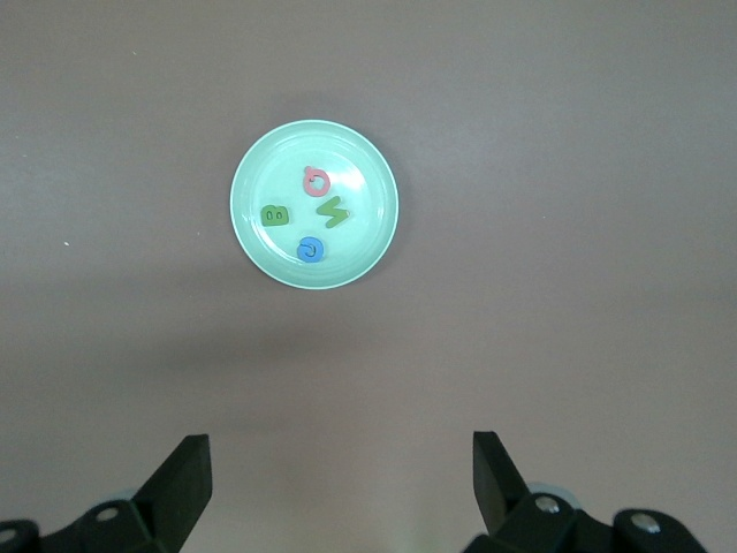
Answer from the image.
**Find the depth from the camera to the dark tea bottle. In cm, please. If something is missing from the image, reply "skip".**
skip

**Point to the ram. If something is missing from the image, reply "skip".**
skip

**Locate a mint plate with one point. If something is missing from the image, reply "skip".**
(x=261, y=174)

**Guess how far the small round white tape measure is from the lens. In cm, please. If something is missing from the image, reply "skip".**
skip

